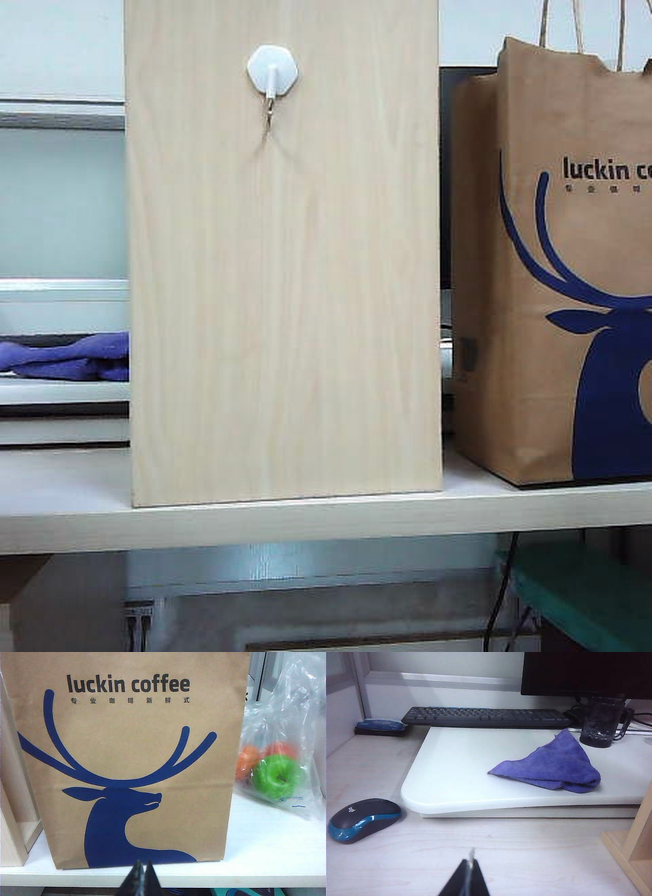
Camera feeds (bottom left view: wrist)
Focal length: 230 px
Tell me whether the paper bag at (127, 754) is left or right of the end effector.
For the paper bag at (127, 754), it's left.

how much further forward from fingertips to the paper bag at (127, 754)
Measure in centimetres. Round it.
About 14 centimetres along the axis.

